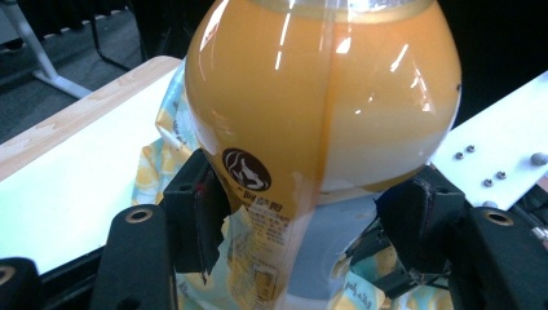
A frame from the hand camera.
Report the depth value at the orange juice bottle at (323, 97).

0.058 metres.

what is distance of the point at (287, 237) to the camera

0.075 metres.

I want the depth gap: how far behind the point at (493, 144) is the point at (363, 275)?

0.080 metres.

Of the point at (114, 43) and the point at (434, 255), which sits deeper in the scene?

The point at (114, 43).

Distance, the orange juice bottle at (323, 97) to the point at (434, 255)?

0.057 metres.

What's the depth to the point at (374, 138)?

0.061 metres.

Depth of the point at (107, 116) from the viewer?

0.374 metres.

